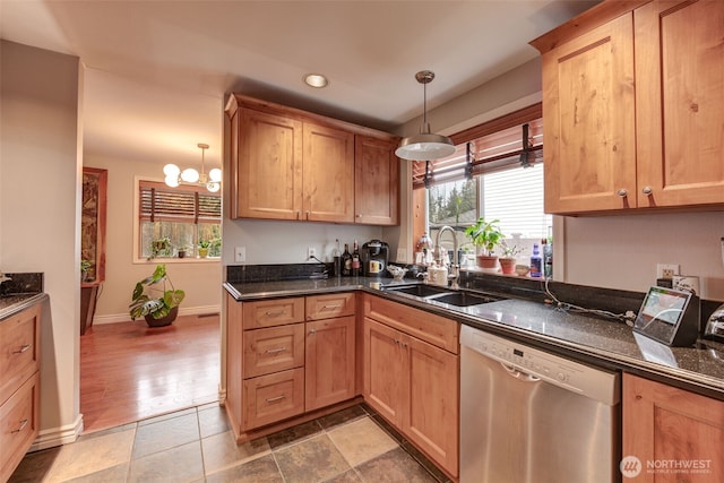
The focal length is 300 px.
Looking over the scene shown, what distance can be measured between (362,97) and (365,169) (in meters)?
0.57

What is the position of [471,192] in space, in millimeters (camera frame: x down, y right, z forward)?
(-397, 890, 2477)

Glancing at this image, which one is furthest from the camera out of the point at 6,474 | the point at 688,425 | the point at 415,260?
the point at 415,260

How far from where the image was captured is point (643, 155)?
1.17 meters

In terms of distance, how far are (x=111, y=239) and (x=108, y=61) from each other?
3.25 m

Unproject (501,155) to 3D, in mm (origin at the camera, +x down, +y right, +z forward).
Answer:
(-610, 992, 2156)

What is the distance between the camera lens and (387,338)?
6.34 feet

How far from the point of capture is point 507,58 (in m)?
1.87

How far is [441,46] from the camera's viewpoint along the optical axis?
176 cm

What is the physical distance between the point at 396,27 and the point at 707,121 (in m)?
1.36

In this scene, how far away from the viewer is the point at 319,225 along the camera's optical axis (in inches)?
109

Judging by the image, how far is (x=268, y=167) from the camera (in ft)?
7.36

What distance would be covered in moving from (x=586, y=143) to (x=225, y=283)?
92.3 inches

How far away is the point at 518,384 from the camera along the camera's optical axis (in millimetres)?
1219

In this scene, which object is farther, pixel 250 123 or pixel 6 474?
pixel 250 123

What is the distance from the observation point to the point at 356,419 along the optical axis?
2.11 metres

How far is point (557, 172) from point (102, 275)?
5.38 meters

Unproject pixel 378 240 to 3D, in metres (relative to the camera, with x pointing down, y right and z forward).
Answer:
(-0.01, 0.16, 3.00)

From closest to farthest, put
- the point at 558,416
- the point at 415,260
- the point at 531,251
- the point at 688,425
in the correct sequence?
the point at 688,425, the point at 558,416, the point at 531,251, the point at 415,260

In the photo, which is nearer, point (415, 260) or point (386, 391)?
point (386, 391)

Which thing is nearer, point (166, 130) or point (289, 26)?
point (289, 26)

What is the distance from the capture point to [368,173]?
2713mm

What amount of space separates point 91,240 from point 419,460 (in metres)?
4.87
